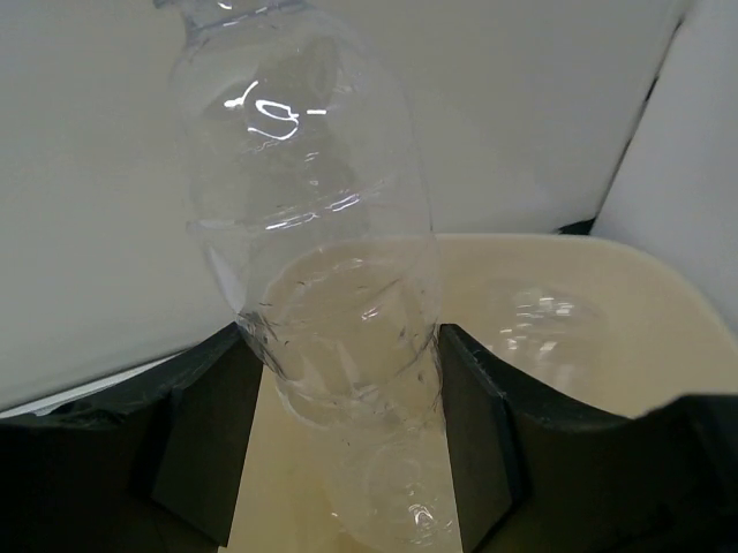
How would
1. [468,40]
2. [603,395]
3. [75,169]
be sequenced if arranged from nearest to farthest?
[603,395], [75,169], [468,40]

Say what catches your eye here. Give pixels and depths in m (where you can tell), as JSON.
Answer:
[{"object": "bin", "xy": [646, 300], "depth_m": 0.222}, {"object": "clear crinkled plastic bottle", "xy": [309, 242]}]

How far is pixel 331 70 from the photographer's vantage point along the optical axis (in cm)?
36.3

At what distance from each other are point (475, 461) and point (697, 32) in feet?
1.817

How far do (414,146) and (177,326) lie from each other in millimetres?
317

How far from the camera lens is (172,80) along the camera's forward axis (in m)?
0.324

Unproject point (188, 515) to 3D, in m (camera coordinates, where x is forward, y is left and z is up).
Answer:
(0.088, 0.035, -0.046)

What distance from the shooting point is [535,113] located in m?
0.480

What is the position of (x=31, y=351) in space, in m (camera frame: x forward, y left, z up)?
(0.440, 0.332, -0.070)

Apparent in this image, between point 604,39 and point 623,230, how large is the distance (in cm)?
26.5

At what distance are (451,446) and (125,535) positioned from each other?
0.081m

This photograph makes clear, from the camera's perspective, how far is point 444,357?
0.136 m

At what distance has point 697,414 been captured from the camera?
3.7 centimetres

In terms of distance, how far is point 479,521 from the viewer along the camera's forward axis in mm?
93

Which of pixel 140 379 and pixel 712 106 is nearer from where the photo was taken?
pixel 140 379

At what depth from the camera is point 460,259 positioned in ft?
0.825

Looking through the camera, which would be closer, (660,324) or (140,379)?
(140,379)

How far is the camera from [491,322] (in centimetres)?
27.6
